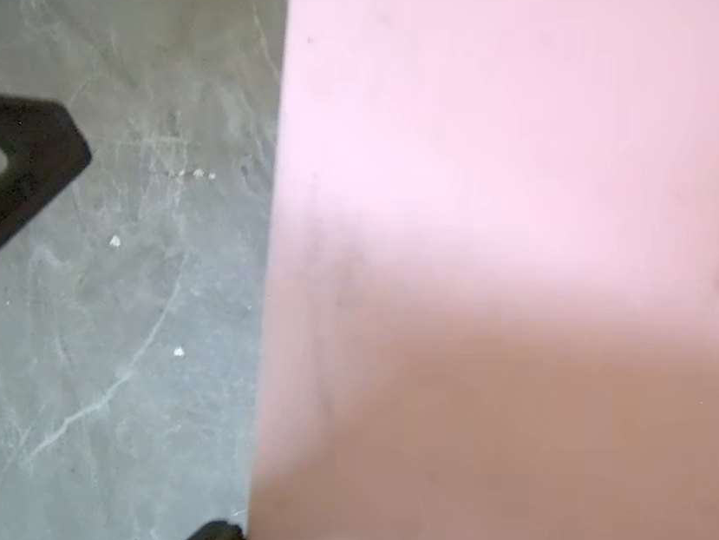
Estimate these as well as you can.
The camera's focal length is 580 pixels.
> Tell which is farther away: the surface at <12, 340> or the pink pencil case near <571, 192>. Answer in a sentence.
The surface at <12, 340> is the more distant one.
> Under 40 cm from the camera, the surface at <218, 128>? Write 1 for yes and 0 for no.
1
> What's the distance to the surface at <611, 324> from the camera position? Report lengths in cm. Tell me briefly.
About 7.5 cm from the camera.
